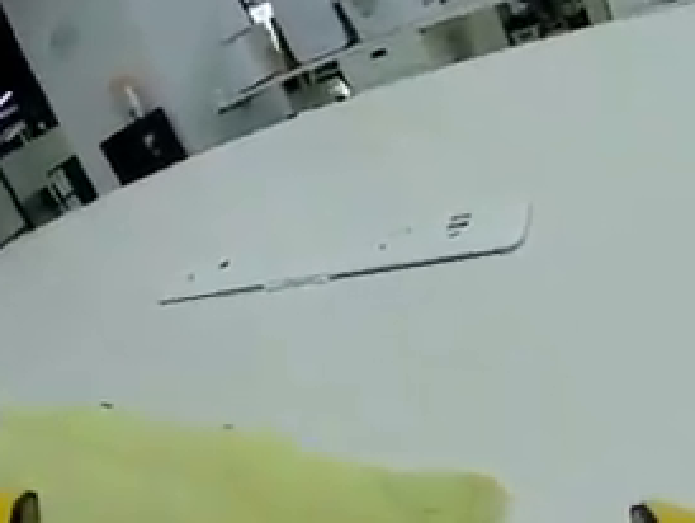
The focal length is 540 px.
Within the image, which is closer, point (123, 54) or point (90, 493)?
point (90, 493)

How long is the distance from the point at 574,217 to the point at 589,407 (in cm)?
13.9

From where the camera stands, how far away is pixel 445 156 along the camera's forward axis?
45.0 cm

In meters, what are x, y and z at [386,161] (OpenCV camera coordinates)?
(0.038, -0.096, 0.506)

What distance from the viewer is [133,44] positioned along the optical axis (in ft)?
7.753

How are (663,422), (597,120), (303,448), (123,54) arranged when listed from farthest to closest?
(123,54) → (597,120) → (303,448) → (663,422)

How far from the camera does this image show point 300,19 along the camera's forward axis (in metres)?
2.048

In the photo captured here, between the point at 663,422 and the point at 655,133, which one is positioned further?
the point at 655,133

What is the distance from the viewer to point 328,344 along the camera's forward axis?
27.2 centimetres

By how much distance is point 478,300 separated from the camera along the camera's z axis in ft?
0.819

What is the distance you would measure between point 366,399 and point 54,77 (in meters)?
3.340

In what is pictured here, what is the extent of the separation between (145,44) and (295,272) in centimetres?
244.0

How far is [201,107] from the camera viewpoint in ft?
8.498

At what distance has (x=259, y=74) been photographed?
2.287 meters

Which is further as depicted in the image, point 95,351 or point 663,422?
point 95,351

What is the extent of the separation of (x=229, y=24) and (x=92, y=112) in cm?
94.8

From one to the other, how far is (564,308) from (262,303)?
19.8cm

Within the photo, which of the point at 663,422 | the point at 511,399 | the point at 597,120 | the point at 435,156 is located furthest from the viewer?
the point at 435,156

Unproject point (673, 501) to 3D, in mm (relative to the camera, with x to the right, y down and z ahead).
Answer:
(93, 68, 120)

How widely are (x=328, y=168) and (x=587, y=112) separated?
27.7 centimetres

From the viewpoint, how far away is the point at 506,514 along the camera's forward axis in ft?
0.477

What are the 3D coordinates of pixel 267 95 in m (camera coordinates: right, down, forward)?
(-0.438, -0.920, 2.836)

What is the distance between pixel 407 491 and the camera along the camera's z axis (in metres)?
0.164
